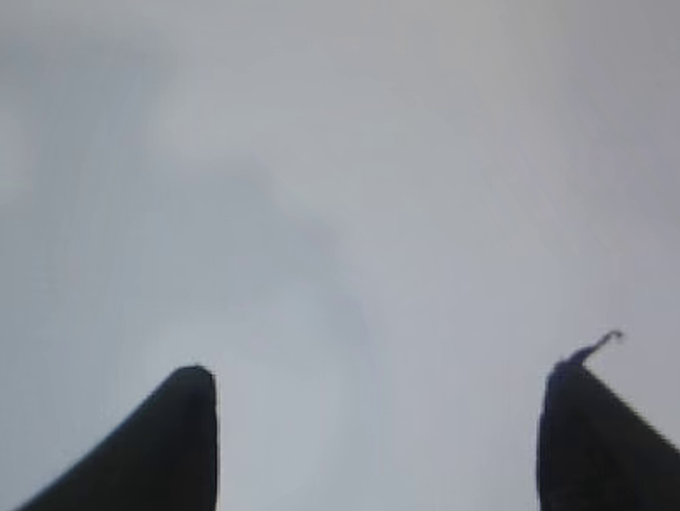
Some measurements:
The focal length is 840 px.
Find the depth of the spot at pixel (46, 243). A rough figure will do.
42 cm

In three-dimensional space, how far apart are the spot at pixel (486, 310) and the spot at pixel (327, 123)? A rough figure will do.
12 cm

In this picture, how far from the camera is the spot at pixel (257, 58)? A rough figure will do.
41 cm

